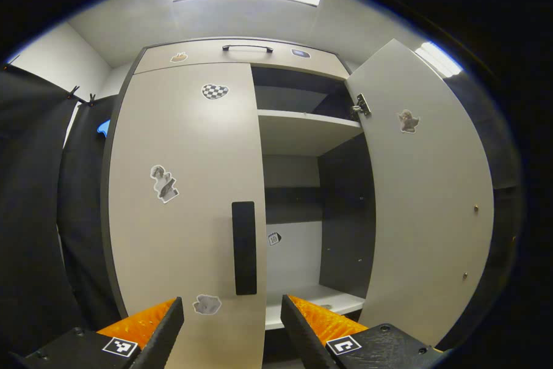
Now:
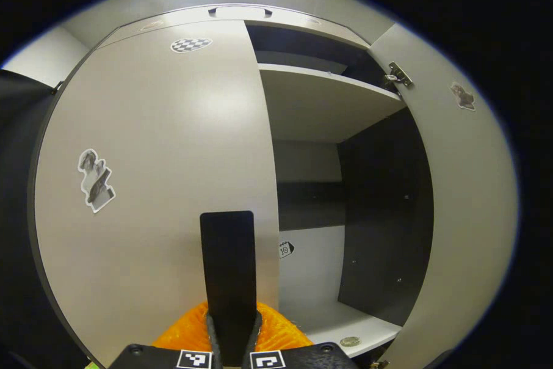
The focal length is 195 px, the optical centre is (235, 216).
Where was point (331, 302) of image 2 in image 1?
[314, 283]
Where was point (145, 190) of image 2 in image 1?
[195, 193]
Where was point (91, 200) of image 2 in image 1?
[161, 196]
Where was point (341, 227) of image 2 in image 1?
[319, 222]
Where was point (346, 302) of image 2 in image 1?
[325, 284]
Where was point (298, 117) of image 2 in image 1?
[285, 140]
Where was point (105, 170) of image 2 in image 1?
[171, 179]
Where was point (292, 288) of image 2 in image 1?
[281, 271]
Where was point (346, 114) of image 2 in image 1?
[321, 138]
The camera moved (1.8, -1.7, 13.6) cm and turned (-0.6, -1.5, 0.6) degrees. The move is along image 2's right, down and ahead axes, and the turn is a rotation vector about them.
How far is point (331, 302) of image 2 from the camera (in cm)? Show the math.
Same point in image 1: (314, 283)
Lens distortion: too large to triangulate
Estimated depth ≈ 44.7 cm
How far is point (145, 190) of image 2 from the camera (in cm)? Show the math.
Same point in image 1: (195, 193)
Lens distortion: too large to triangulate
Estimated depth ≈ 13.8 cm
